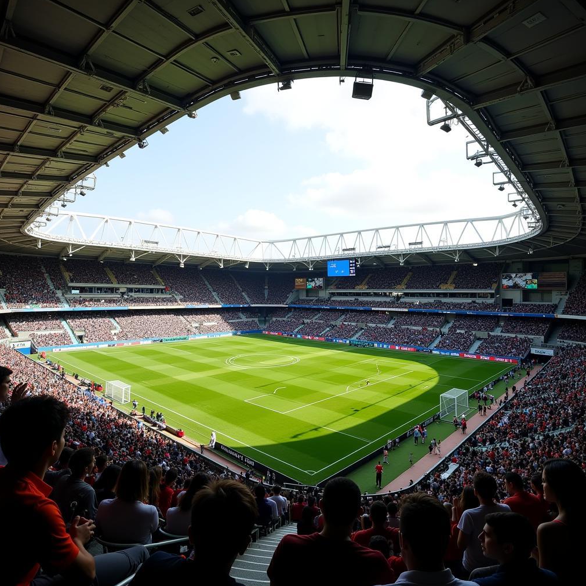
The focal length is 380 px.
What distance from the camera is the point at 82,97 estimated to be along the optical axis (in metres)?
12.1

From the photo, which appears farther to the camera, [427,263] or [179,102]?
[427,263]

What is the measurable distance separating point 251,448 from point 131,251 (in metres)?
44.2

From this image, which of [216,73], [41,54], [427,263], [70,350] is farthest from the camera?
[427,263]

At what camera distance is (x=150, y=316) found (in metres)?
65.0

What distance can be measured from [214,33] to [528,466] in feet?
59.7

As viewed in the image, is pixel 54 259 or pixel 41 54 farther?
pixel 54 259

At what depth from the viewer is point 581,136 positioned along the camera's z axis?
14.2 metres

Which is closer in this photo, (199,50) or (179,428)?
(199,50)

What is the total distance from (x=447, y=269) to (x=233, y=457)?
172 feet

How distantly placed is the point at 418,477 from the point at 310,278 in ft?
197

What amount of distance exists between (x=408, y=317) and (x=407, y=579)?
62.8 metres

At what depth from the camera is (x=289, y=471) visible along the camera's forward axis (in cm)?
1944

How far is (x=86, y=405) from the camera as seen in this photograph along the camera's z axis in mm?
24328

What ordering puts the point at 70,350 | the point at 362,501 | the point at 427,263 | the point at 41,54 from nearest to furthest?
the point at 41,54 < the point at 362,501 < the point at 70,350 < the point at 427,263

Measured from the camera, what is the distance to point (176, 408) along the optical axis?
28.6 meters

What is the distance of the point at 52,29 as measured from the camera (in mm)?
8960

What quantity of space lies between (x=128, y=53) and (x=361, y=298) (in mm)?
63434

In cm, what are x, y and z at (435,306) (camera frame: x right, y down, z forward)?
(2219, 222, 5963)

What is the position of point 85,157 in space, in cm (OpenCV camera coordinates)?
(-912, -595, 1678)

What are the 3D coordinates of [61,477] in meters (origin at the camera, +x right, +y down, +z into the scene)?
(-2.82, 2.26, 4.65)

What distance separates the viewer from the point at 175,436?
76.6ft

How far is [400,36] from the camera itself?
9490mm
